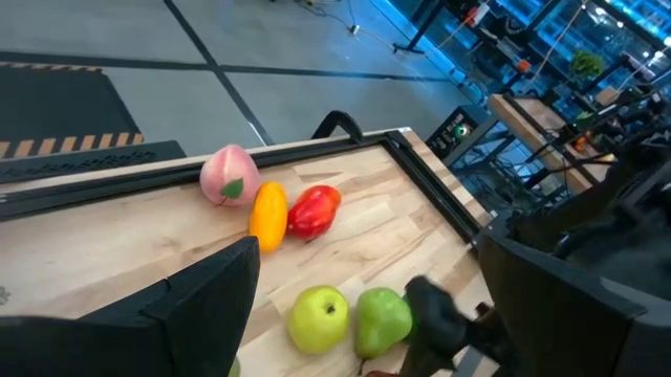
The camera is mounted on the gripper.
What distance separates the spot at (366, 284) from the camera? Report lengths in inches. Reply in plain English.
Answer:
In this image, the depth of the spot at (366, 284) is roughly 20.8 in.
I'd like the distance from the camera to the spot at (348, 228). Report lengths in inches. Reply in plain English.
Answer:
The camera's distance to the spot at (348, 228) comes out to 23.0 in.
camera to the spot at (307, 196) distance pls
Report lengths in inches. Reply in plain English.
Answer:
The camera's distance to the spot at (307, 196) comes out to 20.4 in.
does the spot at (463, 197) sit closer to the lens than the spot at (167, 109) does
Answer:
yes
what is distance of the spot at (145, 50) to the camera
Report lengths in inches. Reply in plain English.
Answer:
The picture puts the spot at (145, 50) at a depth of 78.2 in.
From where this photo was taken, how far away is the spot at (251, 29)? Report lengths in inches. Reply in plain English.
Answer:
The spot at (251, 29) appears at a camera distance of 112.4 in.
